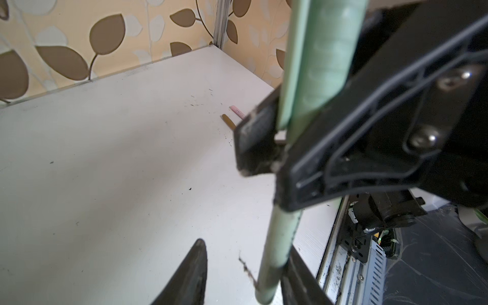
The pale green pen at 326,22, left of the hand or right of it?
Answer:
right
